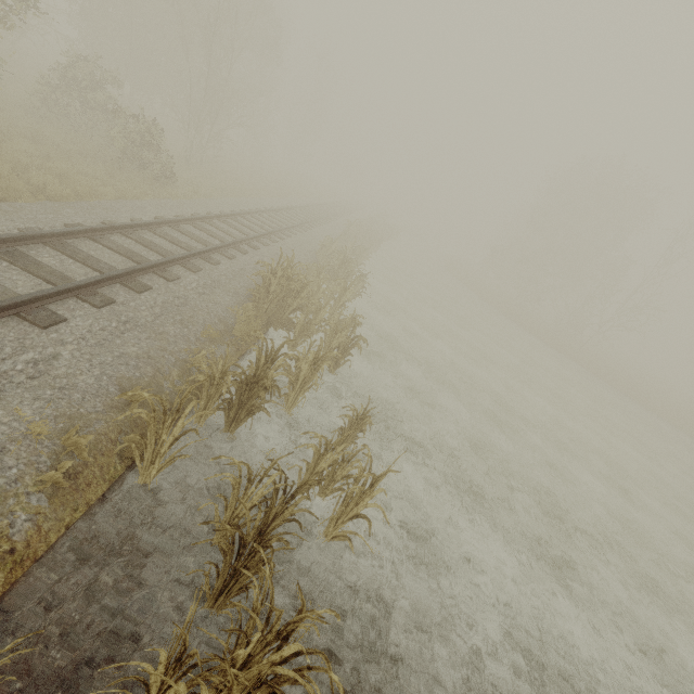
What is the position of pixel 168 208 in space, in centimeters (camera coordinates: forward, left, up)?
(1188, 610, 473)

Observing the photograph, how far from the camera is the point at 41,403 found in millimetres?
4207

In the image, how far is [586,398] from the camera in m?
22.0

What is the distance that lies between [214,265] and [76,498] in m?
6.77

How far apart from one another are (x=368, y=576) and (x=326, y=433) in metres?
2.79

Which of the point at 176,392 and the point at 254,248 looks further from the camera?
the point at 254,248

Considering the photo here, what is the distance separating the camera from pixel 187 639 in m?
2.31

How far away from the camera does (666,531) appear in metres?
11.5

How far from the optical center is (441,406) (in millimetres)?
11195

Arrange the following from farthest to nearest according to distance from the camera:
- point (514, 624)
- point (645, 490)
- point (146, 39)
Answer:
point (146, 39) > point (645, 490) > point (514, 624)

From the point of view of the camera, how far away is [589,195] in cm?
3344

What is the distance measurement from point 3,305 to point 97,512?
3.07m

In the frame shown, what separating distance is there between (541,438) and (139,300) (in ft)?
45.0

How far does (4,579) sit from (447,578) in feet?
18.9

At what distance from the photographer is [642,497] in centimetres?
1303

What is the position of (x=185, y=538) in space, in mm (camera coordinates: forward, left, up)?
(4355, 2021, -2402)

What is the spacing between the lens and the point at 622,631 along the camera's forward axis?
6773 millimetres

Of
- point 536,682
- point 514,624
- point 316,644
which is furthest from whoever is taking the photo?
point 514,624

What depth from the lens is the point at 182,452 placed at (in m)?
5.32

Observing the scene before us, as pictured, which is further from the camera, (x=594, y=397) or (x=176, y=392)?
(x=594, y=397)

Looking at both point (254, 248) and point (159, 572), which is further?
point (254, 248)
